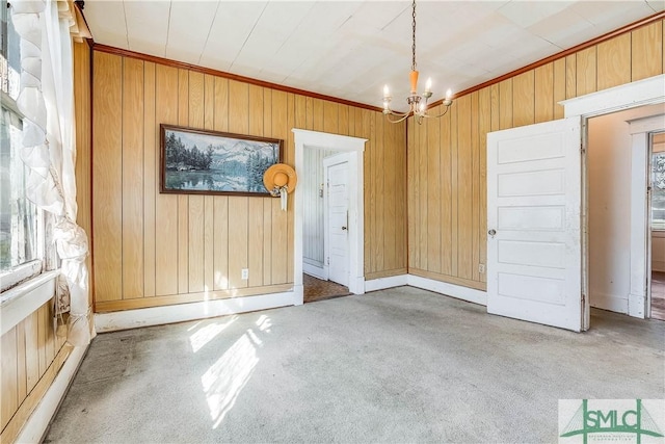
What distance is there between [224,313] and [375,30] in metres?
3.14

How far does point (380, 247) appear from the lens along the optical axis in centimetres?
457

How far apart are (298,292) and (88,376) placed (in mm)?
2126

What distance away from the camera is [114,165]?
2.90 meters

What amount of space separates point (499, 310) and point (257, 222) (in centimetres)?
289

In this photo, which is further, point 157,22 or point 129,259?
point 129,259

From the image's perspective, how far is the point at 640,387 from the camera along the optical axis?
6.37 feet

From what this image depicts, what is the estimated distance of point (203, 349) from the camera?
8.24 feet

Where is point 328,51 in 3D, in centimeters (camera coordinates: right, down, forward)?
(-3, -163, 293)

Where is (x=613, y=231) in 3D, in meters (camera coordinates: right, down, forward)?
(3.25, 0.11, 3.55)

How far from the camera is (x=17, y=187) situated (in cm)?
156

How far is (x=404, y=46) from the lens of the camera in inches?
112

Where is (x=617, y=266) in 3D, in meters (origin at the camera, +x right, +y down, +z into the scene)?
(3.26, 0.51, 3.51)

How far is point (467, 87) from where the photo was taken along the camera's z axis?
3.83 metres

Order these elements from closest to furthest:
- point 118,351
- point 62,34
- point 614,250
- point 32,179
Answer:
point 32,179 < point 62,34 < point 118,351 < point 614,250

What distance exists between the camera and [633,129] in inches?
133

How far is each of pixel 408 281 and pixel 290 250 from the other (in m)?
2.05

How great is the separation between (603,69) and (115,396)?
458 centimetres

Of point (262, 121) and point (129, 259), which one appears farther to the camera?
point (262, 121)

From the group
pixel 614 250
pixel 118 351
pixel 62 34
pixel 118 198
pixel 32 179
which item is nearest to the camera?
pixel 32 179

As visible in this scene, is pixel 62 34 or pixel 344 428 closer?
pixel 344 428

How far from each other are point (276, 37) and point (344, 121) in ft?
5.47

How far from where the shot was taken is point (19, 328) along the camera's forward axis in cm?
140
